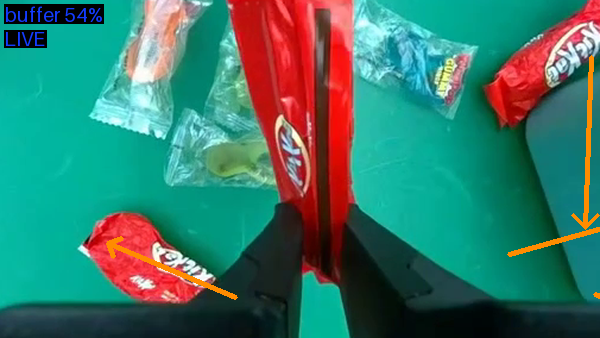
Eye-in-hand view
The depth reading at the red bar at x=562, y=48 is 7.5 inches.
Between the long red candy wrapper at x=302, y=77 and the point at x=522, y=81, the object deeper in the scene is the point at x=522, y=81.
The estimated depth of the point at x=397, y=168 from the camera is 8.3 inches.
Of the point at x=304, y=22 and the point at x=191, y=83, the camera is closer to the point at x=304, y=22.
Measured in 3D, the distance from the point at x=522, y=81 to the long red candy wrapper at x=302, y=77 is 6.3 inches.
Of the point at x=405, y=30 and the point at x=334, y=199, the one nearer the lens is the point at x=334, y=199.
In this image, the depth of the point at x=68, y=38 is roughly 6.9 inches.
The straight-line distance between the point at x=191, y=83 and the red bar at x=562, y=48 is 7.2 inches.
